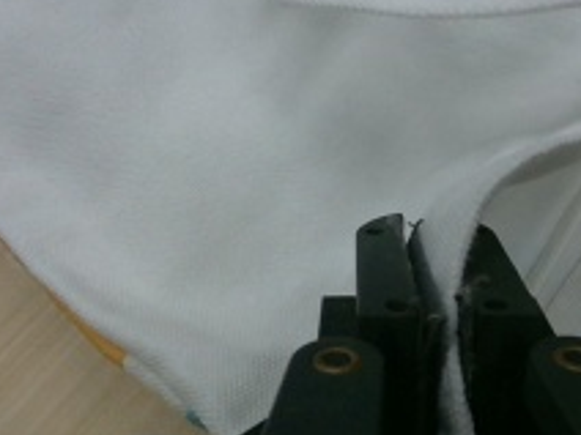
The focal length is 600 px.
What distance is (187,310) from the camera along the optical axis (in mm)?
165

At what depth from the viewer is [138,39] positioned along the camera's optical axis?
0.675ft

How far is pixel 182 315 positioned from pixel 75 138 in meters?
0.074

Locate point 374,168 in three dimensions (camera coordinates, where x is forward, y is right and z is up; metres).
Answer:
(0.165, 0.024, 0.014)

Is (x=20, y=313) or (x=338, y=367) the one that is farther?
(x=20, y=313)

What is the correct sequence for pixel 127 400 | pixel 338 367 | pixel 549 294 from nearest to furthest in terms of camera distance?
1. pixel 338 367
2. pixel 549 294
3. pixel 127 400

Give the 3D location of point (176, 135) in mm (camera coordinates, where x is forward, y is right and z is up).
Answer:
(187, -34, 25)

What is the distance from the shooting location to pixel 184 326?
6.28 inches

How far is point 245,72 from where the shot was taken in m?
0.188

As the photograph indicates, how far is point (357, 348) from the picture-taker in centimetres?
7.3

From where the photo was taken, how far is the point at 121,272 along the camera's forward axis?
17.6 centimetres

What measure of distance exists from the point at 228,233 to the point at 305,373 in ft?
0.344

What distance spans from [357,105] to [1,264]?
0.411 ft

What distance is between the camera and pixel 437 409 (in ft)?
0.270

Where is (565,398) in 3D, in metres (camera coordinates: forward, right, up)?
(0.060, 0.029, -0.019)

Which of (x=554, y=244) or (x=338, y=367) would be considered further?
(x=554, y=244)

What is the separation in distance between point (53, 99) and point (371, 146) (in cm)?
10.9

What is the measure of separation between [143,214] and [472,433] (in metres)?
0.128

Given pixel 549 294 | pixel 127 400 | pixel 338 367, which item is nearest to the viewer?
pixel 338 367

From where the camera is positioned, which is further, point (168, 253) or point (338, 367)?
point (168, 253)

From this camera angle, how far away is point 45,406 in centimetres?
17.5

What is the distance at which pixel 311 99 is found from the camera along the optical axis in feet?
0.582

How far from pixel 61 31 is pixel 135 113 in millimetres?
48
